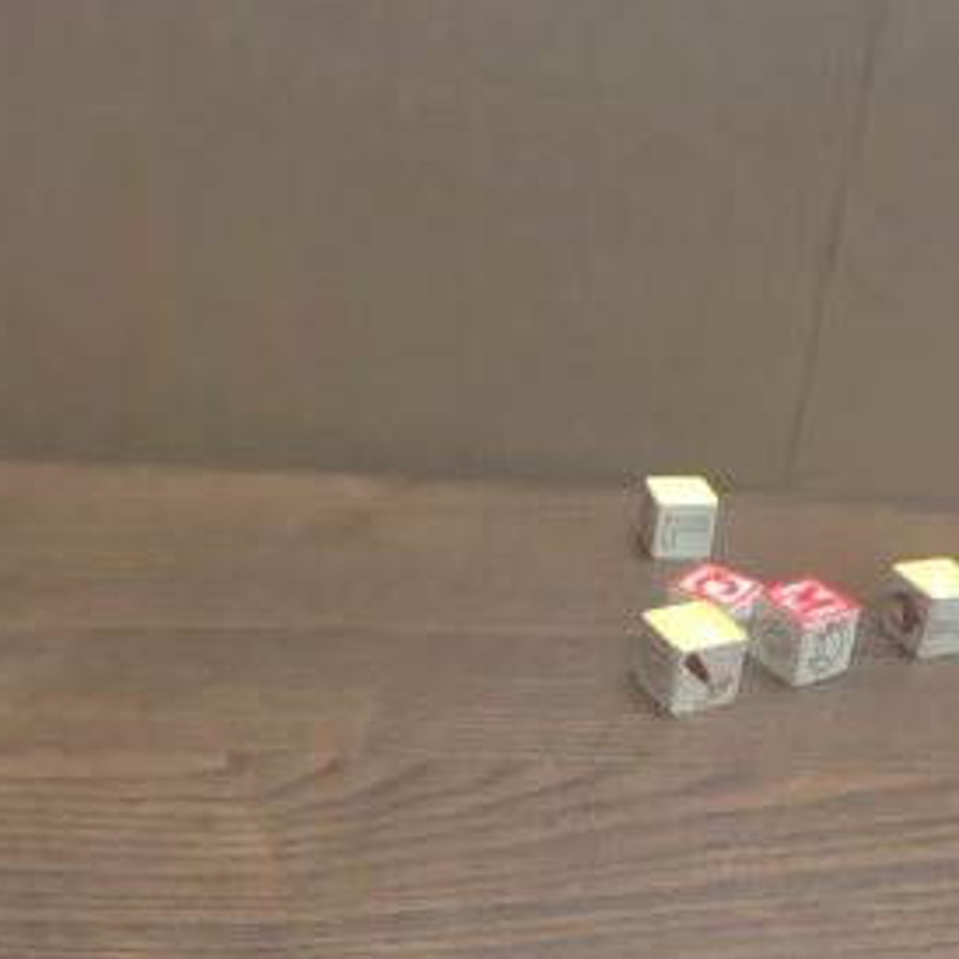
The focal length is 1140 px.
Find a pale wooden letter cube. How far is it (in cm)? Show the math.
Location: (806, 610)
Opposite edges: (793, 684), (812, 577)
Apparent size = √((812 - 793)² + (684 - 577)²) = 109 px
Real size ≈ 4.4 cm
Depth = focal length × real size / apparent size = 1140 × 4.4 / 109 = 46.0 cm
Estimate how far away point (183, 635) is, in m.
0.465
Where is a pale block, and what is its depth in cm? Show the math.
Location: (698, 642)
Opposite edges: (689, 603), (689, 712)
Apparent size = 712 - 603 = 109 px
Real size ≈ 4.2 cm
Depth = focal length × real size / apparent size = 1140 × 4.2 / 109 = 43.9 cm
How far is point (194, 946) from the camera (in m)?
0.320
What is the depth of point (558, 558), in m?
0.546
